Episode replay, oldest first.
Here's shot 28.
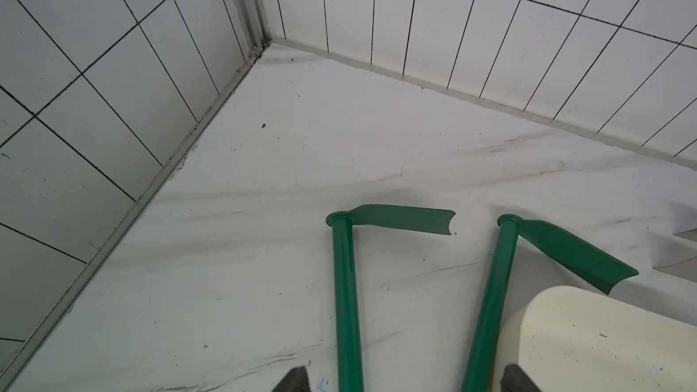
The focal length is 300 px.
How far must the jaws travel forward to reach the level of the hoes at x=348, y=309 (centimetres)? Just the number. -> 15.0
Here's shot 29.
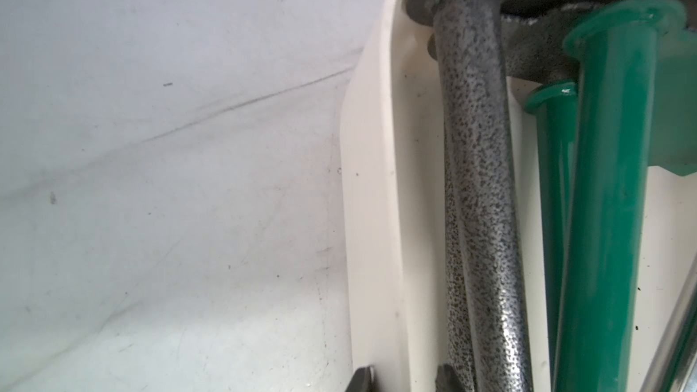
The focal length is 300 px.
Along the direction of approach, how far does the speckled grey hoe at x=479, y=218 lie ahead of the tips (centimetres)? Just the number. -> 2.8
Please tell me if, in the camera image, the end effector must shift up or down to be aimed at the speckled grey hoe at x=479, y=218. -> up
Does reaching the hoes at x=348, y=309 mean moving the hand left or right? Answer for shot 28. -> left
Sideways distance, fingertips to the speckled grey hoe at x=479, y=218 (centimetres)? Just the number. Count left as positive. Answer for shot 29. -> -3.0
